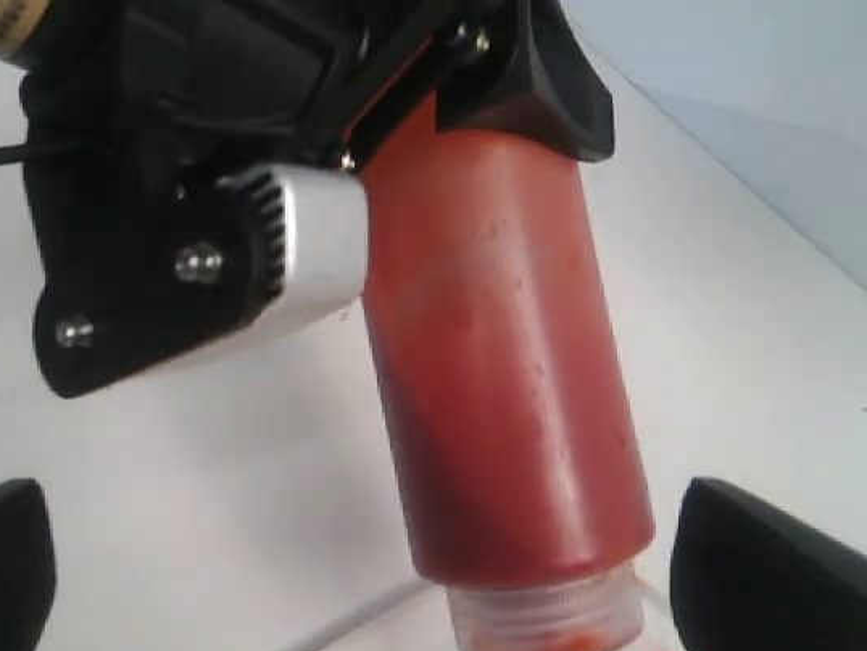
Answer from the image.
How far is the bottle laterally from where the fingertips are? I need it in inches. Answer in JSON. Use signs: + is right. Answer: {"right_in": 1.3}
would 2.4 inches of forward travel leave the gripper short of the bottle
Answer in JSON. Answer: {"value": false}
